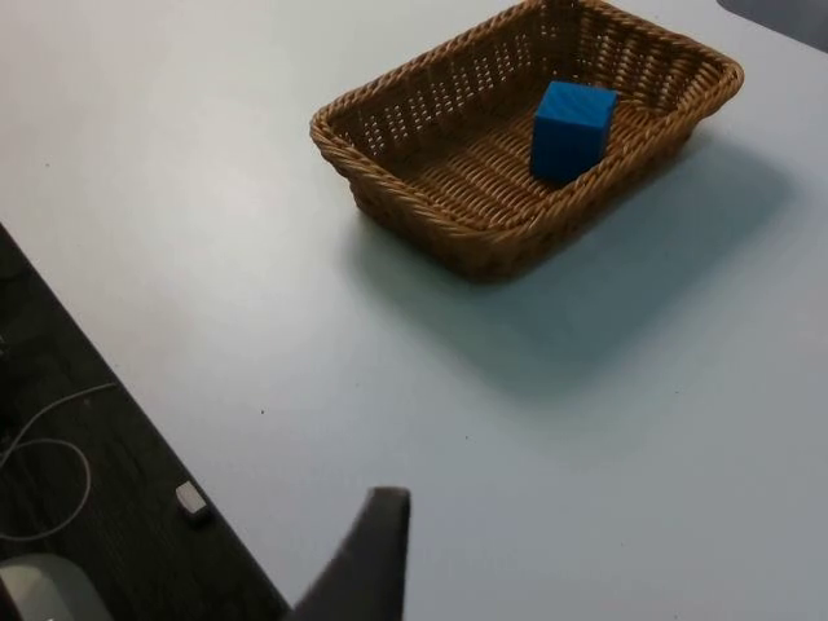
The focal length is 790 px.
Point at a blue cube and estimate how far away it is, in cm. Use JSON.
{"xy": [571, 136], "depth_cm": 56.8}
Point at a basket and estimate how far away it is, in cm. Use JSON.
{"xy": [430, 141], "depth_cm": 63.6}
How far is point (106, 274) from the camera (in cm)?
55.0
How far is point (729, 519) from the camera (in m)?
0.420
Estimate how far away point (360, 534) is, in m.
0.100
